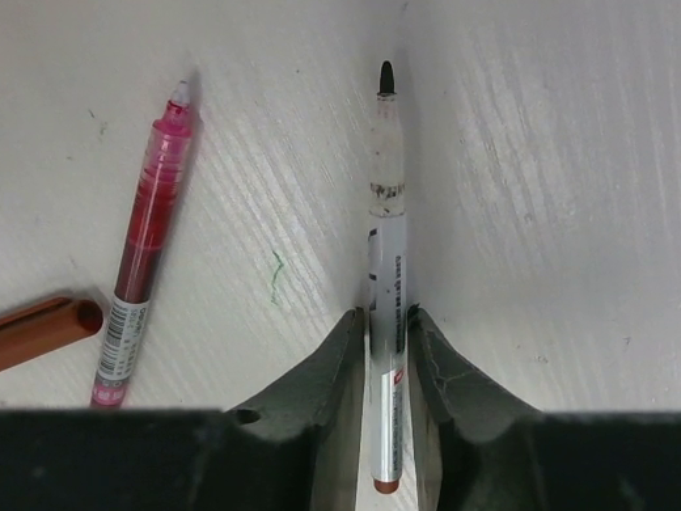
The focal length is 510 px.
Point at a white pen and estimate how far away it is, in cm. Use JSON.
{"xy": [386, 236], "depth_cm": 13.2}
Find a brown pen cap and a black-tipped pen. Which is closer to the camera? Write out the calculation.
Brown pen cap: pixel (53, 324), depth ≈ 14.5 cm
Black-tipped pen: pixel (386, 77), depth ≈ 11.9 cm
Compare the depths: 11.9 < 14.5
Answer: black-tipped pen
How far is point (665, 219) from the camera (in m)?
0.136
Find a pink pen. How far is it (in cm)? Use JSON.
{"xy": [165, 156], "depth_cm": 12.6}
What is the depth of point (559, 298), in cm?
14.7
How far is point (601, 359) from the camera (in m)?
0.156
